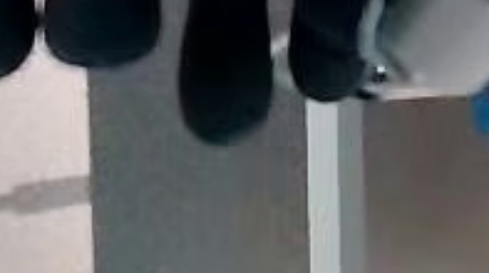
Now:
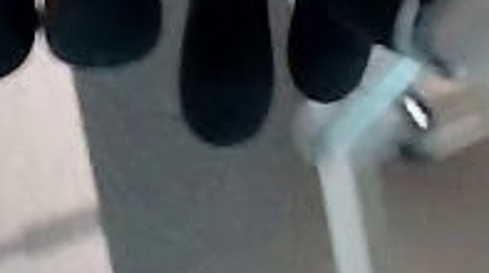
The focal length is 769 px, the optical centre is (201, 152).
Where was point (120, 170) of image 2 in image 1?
[112, 148]
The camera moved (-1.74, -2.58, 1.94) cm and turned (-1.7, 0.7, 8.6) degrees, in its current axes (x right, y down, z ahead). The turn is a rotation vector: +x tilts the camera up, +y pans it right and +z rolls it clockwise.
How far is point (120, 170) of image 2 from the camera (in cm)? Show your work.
Same point in image 1: (112, 148)
Lens distortion: small
Without the rotation = (112, 148) rotated by (1.7, -0.7, -8.6) degrees = (101, 139)
Parallax in y = 139 − 170 = -31 px
Pixels from centre = 139 − 152 = -13 px
Depth = (focal length × move down − pixels from centre × move ahead) / parallax = (769 × (-2.58) − (-13) × 1.94) / (-31) = (-1984.02 − (-25.22)) / (-31) = -1958.8 / (-31) = 63.2 cm
